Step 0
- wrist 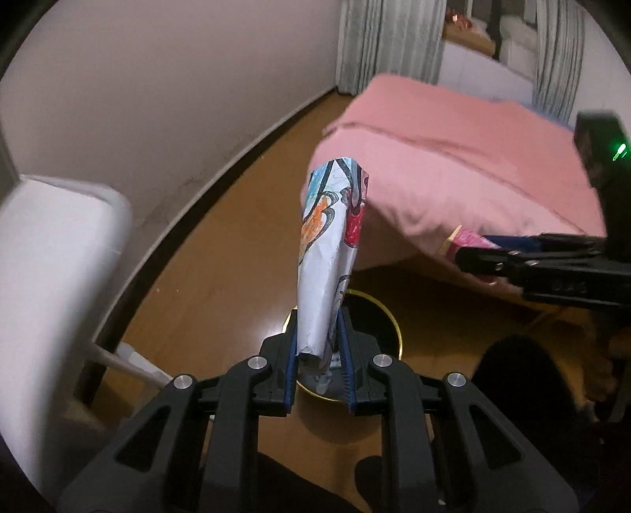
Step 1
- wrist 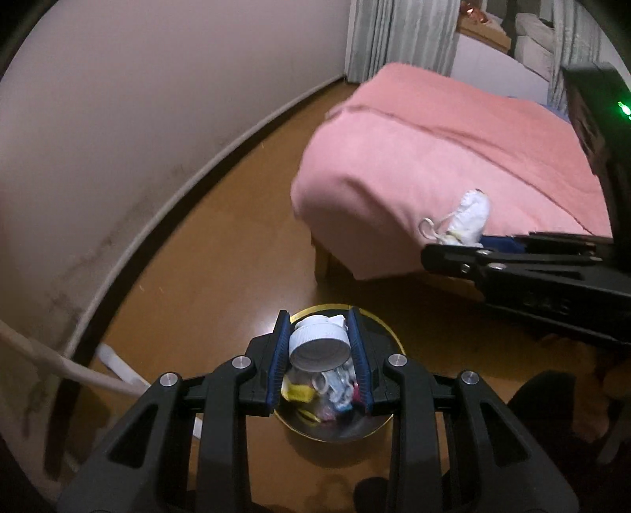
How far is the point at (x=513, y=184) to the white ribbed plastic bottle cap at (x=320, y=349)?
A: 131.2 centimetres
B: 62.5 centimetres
B
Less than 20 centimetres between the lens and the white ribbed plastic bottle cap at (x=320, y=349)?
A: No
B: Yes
B
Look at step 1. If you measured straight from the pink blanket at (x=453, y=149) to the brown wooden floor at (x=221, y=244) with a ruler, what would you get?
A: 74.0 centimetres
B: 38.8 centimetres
A
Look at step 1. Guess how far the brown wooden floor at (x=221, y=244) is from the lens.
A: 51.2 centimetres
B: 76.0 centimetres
B
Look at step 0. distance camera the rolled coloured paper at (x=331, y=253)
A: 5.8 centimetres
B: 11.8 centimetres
B
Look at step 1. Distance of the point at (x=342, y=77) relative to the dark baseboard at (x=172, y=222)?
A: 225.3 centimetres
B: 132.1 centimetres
A
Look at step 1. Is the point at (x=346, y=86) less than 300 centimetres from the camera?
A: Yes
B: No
A
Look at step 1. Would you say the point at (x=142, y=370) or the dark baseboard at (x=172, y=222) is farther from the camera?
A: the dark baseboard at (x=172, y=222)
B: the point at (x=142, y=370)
A
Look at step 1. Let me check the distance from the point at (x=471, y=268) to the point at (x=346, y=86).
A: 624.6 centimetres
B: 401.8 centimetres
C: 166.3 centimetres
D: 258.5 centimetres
D
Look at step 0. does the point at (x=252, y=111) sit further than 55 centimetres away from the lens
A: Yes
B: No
A
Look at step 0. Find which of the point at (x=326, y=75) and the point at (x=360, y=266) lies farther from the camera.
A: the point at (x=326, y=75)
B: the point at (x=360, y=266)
A
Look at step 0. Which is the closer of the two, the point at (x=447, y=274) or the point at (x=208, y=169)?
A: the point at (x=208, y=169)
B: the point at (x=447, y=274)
B
